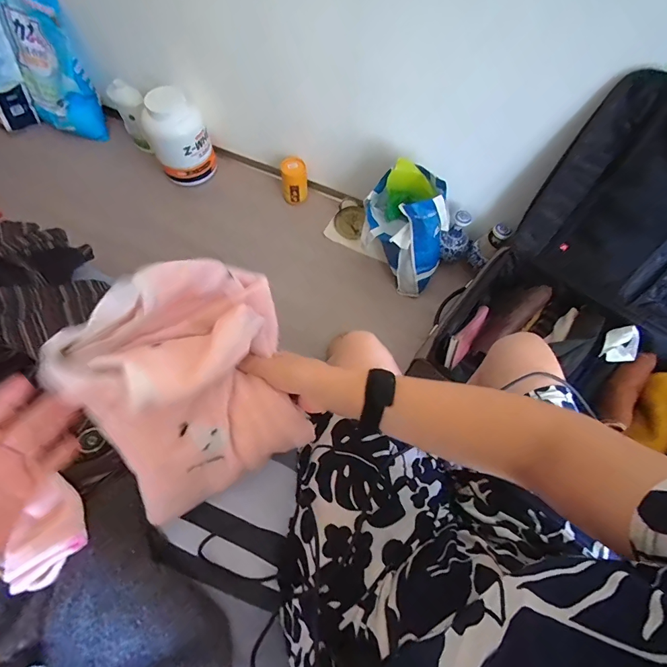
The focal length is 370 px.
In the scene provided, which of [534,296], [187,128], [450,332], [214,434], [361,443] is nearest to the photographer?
[214,434]

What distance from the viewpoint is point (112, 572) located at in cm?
40.0

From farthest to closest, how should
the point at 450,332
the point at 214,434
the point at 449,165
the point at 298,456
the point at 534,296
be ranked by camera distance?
the point at 449,165 > the point at 534,296 > the point at 450,332 > the point at 298,456 > the point at 214,434

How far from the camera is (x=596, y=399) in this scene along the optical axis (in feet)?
2.987

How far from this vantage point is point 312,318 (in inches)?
50.21

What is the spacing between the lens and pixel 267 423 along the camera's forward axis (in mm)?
418

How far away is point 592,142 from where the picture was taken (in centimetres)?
80.5

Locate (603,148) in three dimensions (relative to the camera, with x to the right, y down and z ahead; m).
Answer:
(0.577, -0.396, 0.798)

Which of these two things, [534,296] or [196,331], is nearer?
[196,331]

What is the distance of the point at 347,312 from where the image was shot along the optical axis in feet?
4.091

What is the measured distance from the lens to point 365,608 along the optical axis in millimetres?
361

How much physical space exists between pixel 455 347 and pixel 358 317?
0.363 m

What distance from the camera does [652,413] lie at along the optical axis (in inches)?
34.61

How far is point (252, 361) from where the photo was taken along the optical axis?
444 mm

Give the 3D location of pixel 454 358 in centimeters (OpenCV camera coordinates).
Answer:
(32.7, 6.8, 100.8)

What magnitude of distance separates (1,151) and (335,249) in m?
1.355

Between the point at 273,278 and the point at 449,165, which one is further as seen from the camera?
the point at 449,165

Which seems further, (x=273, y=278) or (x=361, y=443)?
(x=273, y=278)

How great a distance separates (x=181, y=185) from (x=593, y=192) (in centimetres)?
128.7

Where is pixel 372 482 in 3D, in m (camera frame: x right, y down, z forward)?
(0.045, 0.175, 0.440)

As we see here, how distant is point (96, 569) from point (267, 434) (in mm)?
227

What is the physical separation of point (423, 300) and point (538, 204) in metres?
0.392

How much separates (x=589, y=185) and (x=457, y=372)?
1.811ft
